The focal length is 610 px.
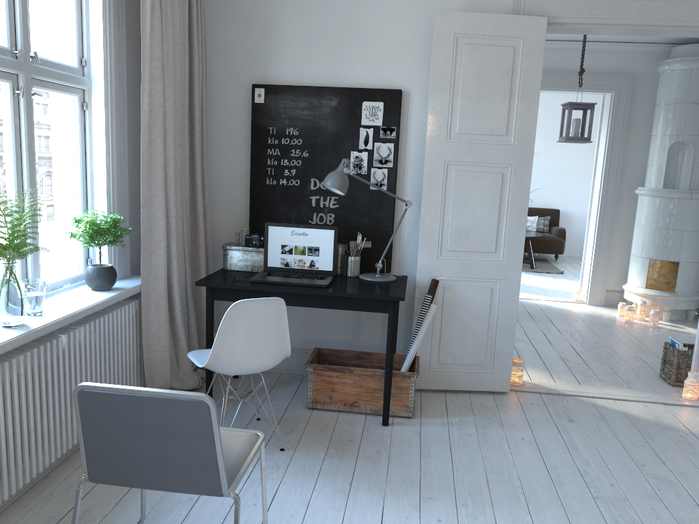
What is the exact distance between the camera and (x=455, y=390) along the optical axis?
4.00m

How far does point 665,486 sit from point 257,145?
9.76 feet

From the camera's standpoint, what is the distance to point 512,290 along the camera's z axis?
385 cm

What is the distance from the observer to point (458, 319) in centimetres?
387

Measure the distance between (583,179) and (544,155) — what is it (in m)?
0.79

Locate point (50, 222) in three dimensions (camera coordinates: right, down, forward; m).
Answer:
(-1.45, -0.25, 2.93)

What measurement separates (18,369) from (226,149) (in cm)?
207

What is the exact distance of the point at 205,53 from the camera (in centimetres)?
379

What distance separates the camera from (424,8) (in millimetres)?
3691

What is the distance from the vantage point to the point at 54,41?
2.86m

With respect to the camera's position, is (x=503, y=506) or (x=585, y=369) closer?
(x=503, y=506)

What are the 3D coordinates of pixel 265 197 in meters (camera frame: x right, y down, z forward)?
(-0.55, -0.49, 3.95)

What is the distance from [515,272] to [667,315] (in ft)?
10.7

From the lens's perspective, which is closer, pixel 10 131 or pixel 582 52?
pixel 10 131

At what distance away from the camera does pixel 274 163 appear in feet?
12.8

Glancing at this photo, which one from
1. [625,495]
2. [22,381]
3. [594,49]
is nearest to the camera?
[22,381]

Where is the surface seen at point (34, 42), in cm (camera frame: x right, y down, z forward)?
(-141, -104, 272)

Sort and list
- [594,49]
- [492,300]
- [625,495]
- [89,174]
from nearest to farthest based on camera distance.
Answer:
[625,495] → [89,174] → [492,300] → [594,49]

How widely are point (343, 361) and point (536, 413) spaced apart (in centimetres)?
122

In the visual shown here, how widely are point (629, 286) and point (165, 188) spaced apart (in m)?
5.11

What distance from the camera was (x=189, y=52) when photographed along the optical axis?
362cm

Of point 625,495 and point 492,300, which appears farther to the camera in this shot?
point 492,300

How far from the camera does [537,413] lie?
3693 mm
